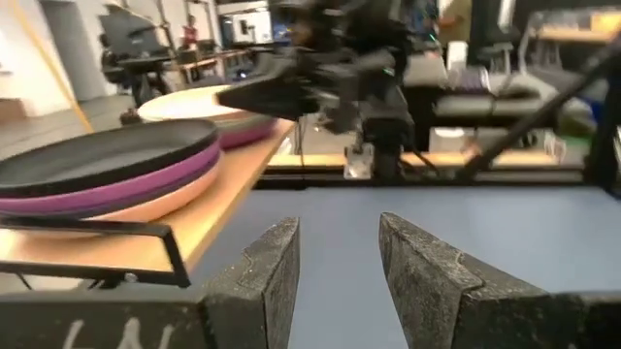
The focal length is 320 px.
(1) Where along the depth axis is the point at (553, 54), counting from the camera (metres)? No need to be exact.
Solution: 2.2 m.
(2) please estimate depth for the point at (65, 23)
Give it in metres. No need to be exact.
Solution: 4.4 m.
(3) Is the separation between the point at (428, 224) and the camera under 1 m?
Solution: Yes.
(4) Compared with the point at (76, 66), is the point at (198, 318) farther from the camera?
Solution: No.
